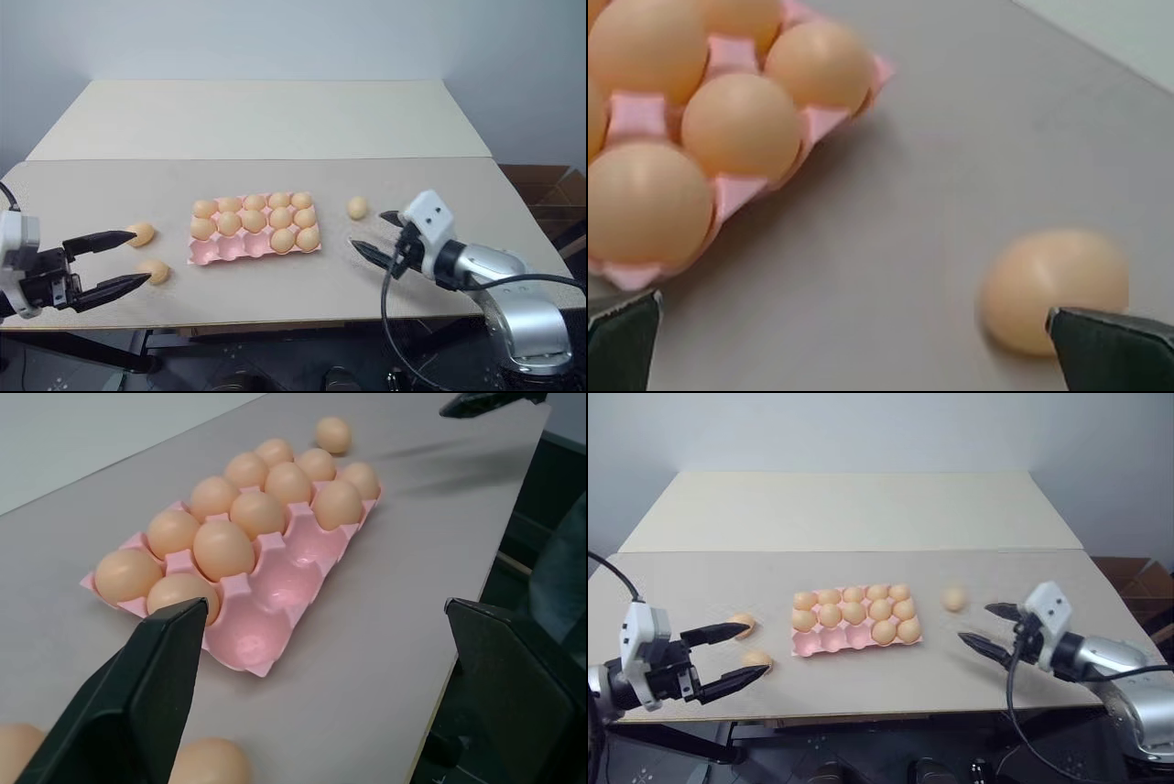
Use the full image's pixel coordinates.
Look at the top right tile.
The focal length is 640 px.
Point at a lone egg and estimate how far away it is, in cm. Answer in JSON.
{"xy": [1054, 292], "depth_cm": 19.0}
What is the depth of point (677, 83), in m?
0.216
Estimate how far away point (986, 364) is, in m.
0.203
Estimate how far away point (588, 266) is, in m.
0.187
